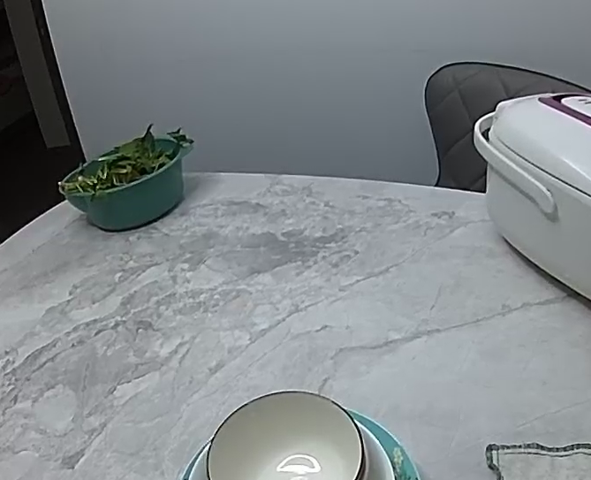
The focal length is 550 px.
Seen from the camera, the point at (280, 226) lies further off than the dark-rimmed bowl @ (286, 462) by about 451 mm.
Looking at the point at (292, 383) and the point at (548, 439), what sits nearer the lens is the point at (548, 439).
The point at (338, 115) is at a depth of 1290 mm.
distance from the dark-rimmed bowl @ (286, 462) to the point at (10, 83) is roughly 4162 mm
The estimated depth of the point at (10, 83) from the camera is 3608 mm.
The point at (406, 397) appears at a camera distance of 506 mm.
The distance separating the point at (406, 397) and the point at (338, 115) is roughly 908 mm.
